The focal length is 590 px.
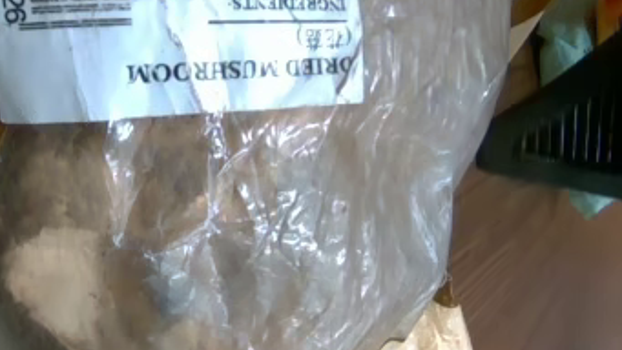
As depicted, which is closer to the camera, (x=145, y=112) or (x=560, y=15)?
(x=145, y=112)

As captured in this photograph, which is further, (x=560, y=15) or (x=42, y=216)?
(x=560, y=15)

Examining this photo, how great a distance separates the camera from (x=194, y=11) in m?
0.100

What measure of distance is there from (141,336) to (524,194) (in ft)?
0.859

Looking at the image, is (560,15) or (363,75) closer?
(363,75)

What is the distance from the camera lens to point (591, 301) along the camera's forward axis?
504 mm

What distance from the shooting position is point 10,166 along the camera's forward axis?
3.31 inches

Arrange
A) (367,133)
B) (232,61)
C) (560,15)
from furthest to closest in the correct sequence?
(560,15) > (367,133) > (232,61)

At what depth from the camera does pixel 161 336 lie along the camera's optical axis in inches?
3.89

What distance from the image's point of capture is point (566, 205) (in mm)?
397

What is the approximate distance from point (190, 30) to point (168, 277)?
43mm

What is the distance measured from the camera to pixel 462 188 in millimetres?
250

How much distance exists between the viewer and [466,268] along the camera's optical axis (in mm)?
266

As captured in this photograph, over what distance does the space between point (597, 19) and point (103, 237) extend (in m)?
0.292

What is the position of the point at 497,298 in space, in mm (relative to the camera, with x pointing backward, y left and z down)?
(-307, -90, 61)

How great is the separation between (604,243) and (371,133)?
44.7 centimetres

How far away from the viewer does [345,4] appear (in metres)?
0.121

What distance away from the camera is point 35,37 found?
0.279ft

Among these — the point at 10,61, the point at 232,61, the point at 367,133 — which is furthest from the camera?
the point at 367,133

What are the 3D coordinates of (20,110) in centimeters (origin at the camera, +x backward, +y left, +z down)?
(-8.5, 4.4, -1.0)

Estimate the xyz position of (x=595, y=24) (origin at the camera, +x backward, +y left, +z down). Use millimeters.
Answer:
(-315, -137, -73)

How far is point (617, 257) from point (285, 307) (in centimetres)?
53.0

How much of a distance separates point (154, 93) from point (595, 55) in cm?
16.8
